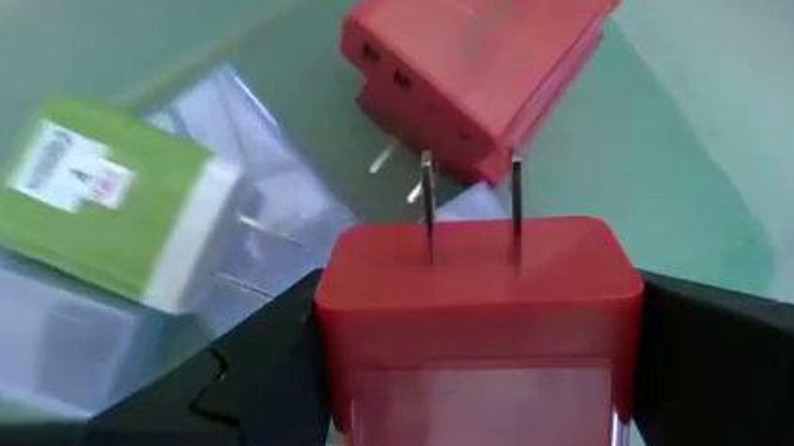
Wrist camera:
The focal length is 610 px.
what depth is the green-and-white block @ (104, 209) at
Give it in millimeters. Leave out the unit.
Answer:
111
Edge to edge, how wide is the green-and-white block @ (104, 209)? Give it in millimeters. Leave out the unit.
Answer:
38
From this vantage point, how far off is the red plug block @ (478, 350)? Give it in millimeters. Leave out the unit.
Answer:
83
